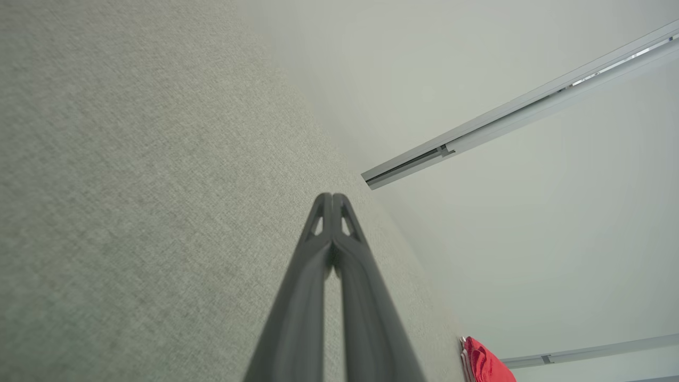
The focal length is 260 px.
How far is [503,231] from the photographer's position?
802 millimetres

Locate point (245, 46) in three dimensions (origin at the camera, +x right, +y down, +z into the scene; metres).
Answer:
(-0.116, -0.182, 0.315)

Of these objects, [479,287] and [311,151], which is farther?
[479,287]

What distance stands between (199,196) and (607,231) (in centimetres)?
103.5

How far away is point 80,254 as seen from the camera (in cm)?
11.4

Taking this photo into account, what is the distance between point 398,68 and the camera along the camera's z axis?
2.012 ft

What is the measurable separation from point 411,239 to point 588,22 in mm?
699

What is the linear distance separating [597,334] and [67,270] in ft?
4.801

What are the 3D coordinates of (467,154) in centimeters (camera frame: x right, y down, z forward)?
(35.1, -10.2, 70.2)

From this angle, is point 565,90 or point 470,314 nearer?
point 565,90

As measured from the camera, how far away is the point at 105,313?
0.114 m

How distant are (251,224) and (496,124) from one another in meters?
0.674

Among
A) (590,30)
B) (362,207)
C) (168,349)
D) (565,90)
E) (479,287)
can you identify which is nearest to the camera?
(168,349)

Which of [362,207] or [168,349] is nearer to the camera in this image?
[168,349]

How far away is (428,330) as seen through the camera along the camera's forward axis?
397 millimetres

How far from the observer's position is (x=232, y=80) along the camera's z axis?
0.255m

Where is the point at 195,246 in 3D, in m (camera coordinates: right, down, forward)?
(-0.087, 0.033, 0.157)

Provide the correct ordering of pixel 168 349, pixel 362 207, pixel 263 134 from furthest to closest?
pixel 362 207
pixel 263 134
pixel 168 349

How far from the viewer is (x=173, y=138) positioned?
173 mm

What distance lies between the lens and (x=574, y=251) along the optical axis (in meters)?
0.783

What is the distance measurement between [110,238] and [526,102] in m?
0.767

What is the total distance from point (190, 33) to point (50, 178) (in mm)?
186

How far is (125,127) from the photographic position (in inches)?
5.91
